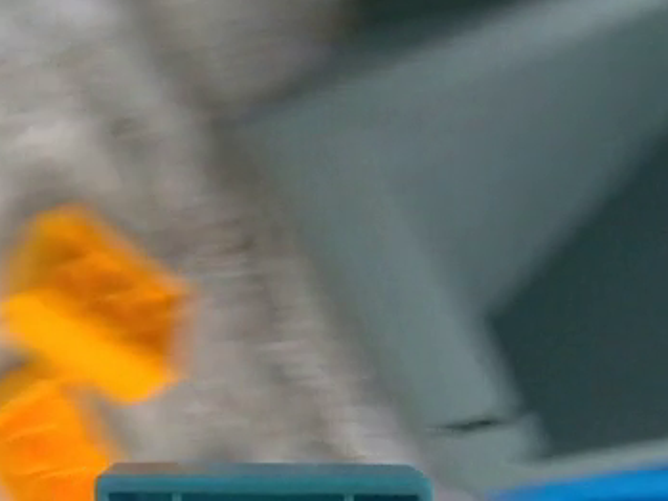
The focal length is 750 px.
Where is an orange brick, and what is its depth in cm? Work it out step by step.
Position in the image: (89, 303)
Edges: (15, 252), (176, 360)
Apparent size = √((176 − 15)² + (360 − 252)²) = 194 px
Actual size ≈ 5.1 cm
Distance = focal length × actual size / apparent size = 750 × 5.1 / 194 = 19.7 cm
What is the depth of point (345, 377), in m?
0.284
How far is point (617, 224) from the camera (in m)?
0.328
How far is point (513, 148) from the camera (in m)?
0.300
